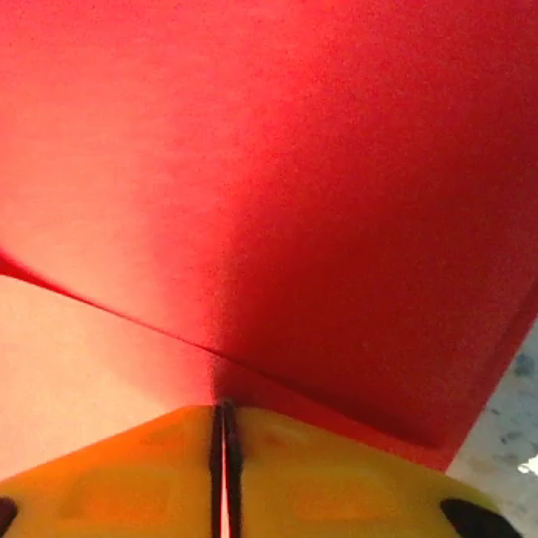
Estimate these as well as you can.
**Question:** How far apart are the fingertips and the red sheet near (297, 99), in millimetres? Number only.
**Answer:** 55

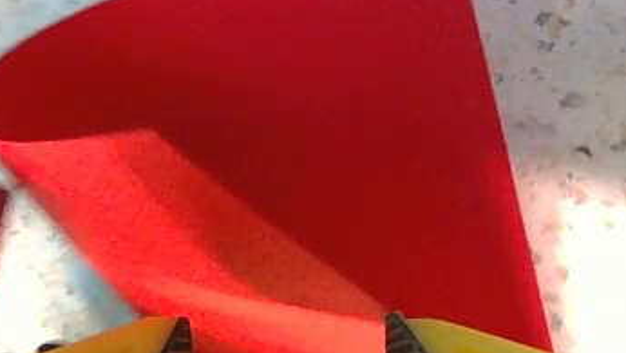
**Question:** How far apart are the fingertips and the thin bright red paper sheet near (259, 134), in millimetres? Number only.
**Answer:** 53

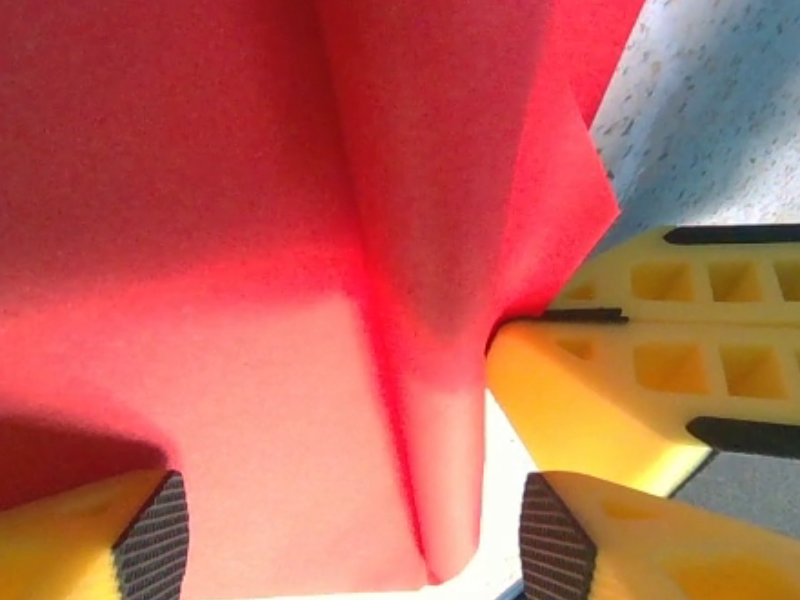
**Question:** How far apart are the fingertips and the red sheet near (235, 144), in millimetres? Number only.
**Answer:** 51

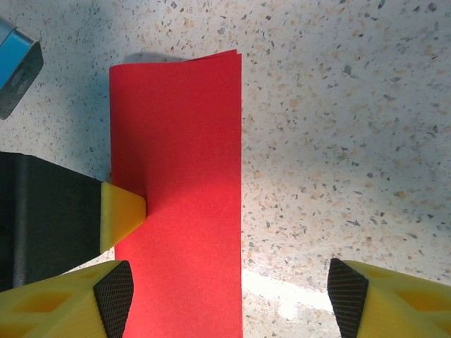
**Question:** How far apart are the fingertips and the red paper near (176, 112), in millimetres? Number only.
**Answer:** 106

